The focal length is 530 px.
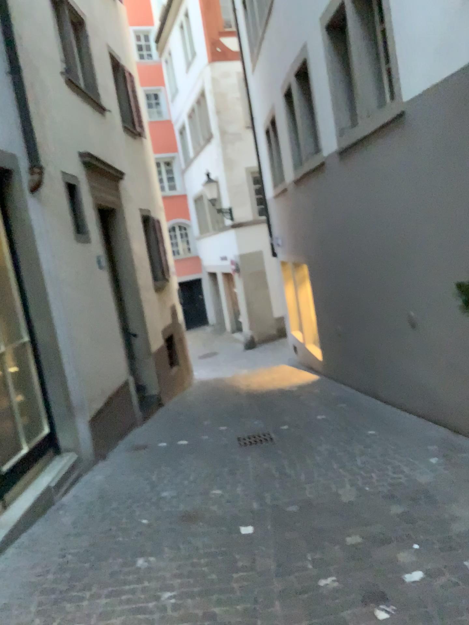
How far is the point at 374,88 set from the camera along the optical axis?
189 inches

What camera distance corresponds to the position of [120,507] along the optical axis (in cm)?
394

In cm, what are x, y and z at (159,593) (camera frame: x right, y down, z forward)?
(-38, 146, 266)

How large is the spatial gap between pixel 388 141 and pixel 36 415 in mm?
3975

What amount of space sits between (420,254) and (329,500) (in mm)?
2233

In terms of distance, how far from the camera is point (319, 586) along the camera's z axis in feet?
8.20

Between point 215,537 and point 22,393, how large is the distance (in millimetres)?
2157

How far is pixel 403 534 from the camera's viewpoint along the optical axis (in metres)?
2.85

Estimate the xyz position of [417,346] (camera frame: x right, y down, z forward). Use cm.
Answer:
(171, 38, 487)

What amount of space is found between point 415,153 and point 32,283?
11.4 feet

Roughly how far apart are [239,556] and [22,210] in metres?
3.39

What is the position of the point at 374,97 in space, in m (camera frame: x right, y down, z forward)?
(1.29, -1.91, 4.83)

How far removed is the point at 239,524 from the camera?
336 centimetres

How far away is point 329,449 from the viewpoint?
15.2 ft

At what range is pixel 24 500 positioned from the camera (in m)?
4.03

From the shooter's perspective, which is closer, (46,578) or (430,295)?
(46,578)

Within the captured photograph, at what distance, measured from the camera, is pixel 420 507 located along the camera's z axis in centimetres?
314

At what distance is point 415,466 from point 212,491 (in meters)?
1.53

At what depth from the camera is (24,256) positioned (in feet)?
15.4
